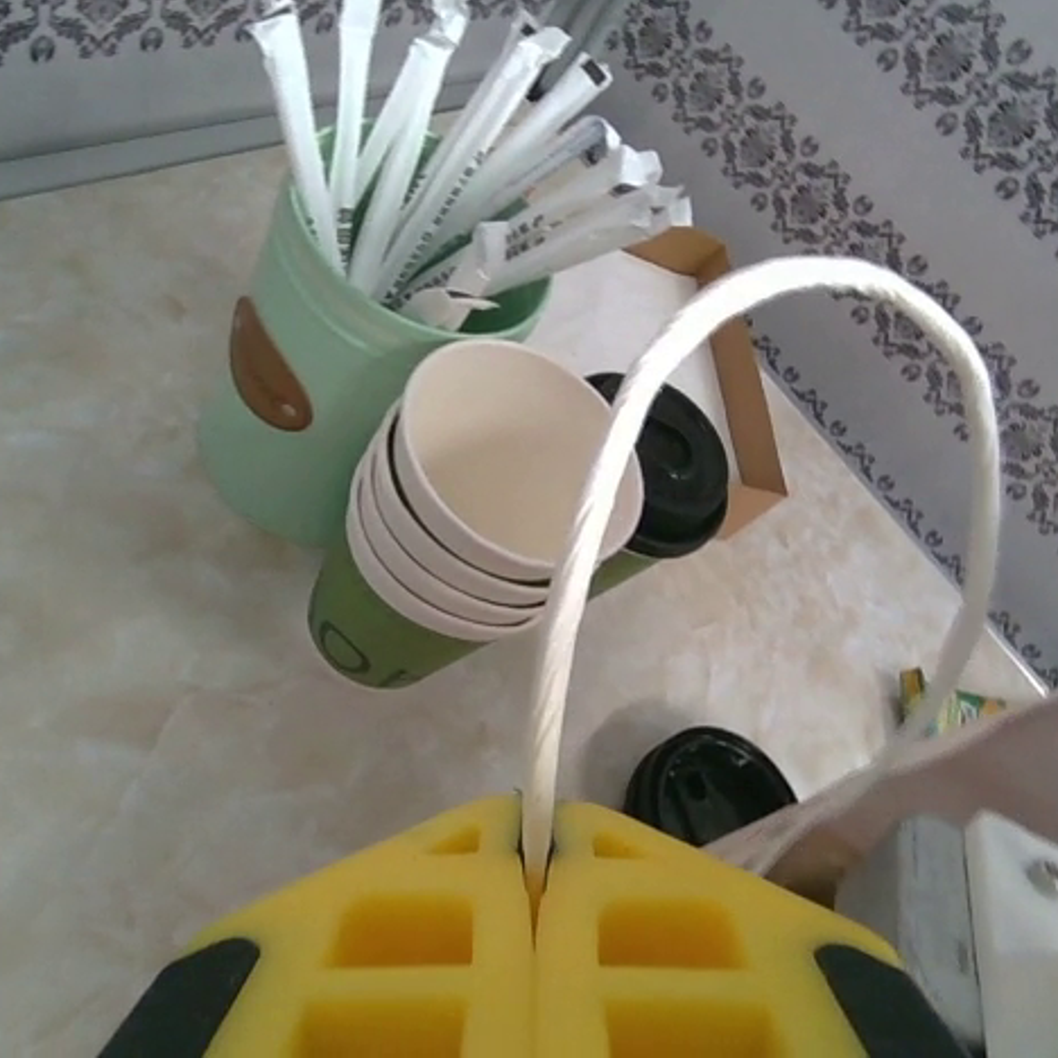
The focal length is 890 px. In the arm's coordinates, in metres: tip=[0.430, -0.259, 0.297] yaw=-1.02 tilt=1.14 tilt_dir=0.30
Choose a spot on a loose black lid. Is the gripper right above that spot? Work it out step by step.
Loose black lid: at (708, 783)
Spot straight below the gripper: (133, 1046)
Offset right in the image ≈ 0.231 m
Offset up in the image ≈ 0.120 m
Image right, in the arm's axes = (cos(yaw), sin(yaw)) = (cos(-1.02), sin(-1.02)) = (0.523, -0.852)
Image up, in the arm's axes = (-sin(yaw), cos(yaw)) = (0.852, 0.523)
Move = offset right × image right + offset up × image up = 0.231 × (0.523, -0.852) + 0.120 × (0.852, 0.523) = (0.223, -0.134) m
New position = tip + move = (0.430, -0.259) + (0.223, -0.134) = (0.653, -0.393) m
Length of the move = √(0.223² + (-0.134)²) = 0.260 m
Lined up (within 0.02 m)? 0.260 ≥ 0.02, so no
